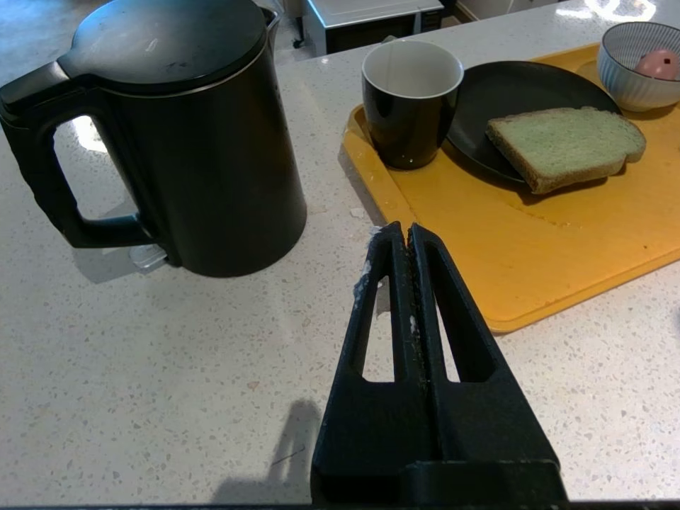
If the camera had to face the black plate near (511, 91) squarely, which way would it rotate, right or left?
Answer: Right.
If one sentence says the striped bowl near (641, 92) is not left of centre and another says the striped bowl near (641, 92) is not right of centre, which sentence is wrong, the second or the first?
Answer: The second.
Would choosing the black kettle be an error if the request was for whichever of the black kettle and the mug is further right in the image?
Answer: Yes.
To remove the black plate near (511, 91) from the shot by discarding one half, left or right, which half goes?
Answer: Right.
If this image were displayed mirrored, would the black kettle show up on the left or right half?
Answer: Right.
